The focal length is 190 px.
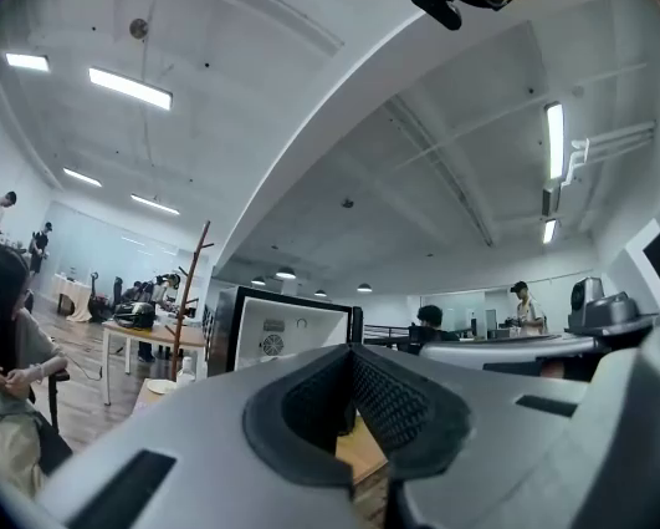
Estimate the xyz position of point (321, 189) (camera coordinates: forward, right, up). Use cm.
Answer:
(323.3, -16.9, 134.5)

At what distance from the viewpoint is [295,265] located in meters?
6.021

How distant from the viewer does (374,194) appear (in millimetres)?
3202

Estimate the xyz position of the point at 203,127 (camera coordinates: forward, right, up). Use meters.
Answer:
(2.144, -1.944, 2.010)

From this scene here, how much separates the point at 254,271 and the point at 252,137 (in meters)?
4.201

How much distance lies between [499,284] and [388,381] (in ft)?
19.946

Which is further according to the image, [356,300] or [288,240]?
[356,300]

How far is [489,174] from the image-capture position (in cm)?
218.1

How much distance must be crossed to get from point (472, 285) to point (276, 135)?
19.020ft

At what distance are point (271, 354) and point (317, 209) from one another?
11.314 ft

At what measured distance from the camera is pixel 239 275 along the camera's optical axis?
545.7cm

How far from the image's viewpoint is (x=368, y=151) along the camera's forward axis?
235.7 cm

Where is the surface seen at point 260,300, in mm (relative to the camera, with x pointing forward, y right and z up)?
(486, -186, -97)

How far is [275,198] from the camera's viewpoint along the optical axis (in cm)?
159.9

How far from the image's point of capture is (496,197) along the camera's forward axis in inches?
101.62

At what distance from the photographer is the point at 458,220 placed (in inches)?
139.80

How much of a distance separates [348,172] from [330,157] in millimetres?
408

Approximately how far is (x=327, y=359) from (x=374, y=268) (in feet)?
19.656

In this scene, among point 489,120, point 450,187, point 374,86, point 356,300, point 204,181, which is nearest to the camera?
point 374,86

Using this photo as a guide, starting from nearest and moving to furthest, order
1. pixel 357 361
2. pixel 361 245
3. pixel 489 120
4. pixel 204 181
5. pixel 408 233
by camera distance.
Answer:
pixel 357 361
pixel 489 120
pixel 204 181
pixel 408 233
pixel 361 245

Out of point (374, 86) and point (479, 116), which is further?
point (479, 116)

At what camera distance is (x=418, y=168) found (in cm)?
249.2

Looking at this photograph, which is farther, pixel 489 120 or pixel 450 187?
pixel 450 187
